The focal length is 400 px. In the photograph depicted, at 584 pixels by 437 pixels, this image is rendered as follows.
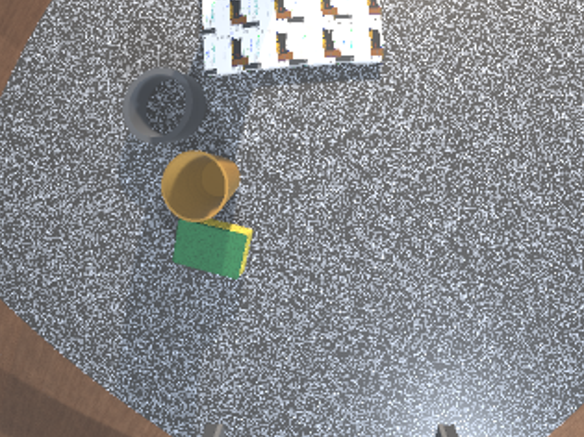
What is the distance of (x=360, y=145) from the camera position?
47.7 cm

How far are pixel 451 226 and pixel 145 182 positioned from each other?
405 millimetres

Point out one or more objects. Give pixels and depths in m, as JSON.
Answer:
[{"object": "book", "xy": [292, 13], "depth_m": 0.441}, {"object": "cup", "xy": [199, 184], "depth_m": 0.496}, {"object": "sponge", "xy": [212, 247], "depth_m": 0.484}]

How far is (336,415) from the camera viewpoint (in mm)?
554

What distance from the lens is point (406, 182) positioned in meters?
0.48

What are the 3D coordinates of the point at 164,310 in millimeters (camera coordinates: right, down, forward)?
(-188, 127, 551)

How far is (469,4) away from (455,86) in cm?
11.5

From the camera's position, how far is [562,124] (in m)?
0.44

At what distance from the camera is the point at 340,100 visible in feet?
1.54

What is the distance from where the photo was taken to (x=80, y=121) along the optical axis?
0.51 m

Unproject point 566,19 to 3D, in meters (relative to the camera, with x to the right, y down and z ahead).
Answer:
(0.350, -0.292, 0.406)

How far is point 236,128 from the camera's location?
1.609ft

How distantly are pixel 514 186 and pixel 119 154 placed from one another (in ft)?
1.72

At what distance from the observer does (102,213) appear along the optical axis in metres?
0.53
